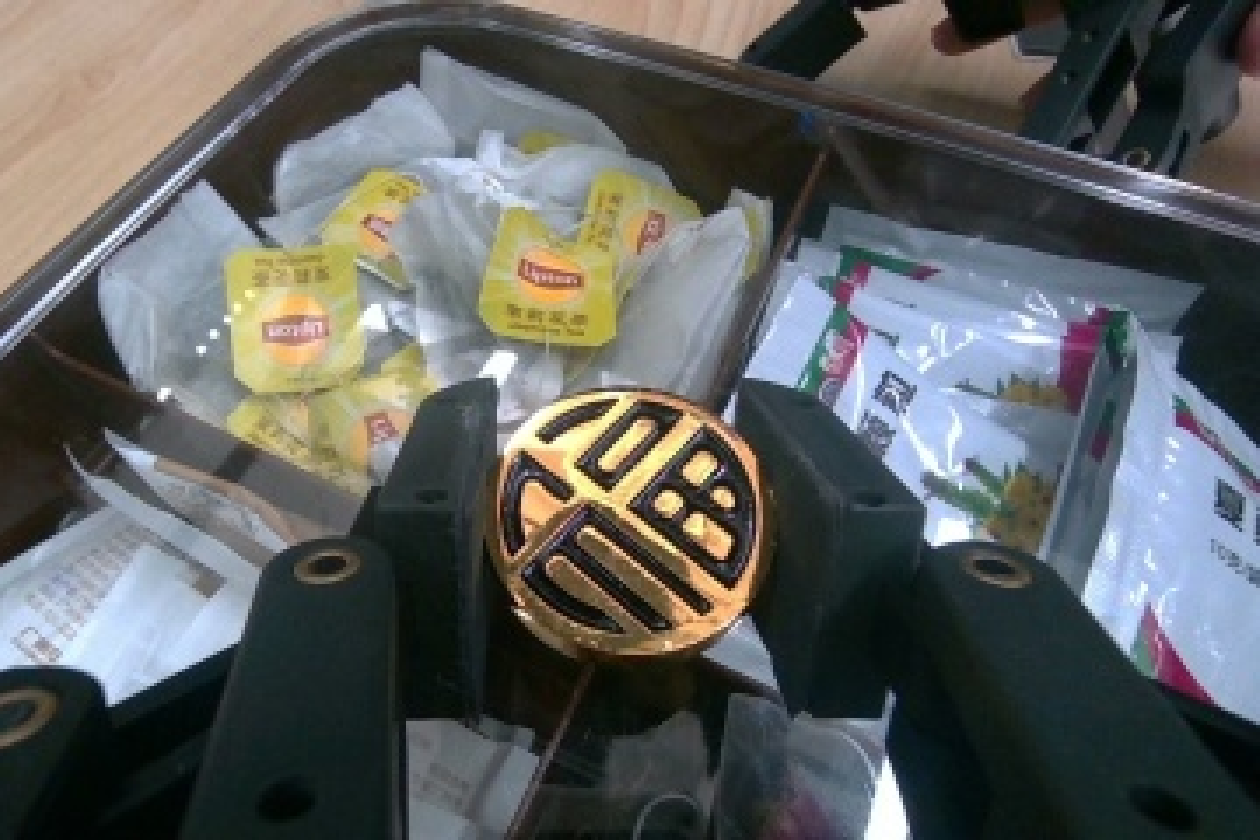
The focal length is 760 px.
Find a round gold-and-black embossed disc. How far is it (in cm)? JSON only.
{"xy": [624, 523], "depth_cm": 8.0}
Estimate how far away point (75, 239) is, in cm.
15.1
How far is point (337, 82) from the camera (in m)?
0.19
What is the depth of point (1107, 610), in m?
0.11
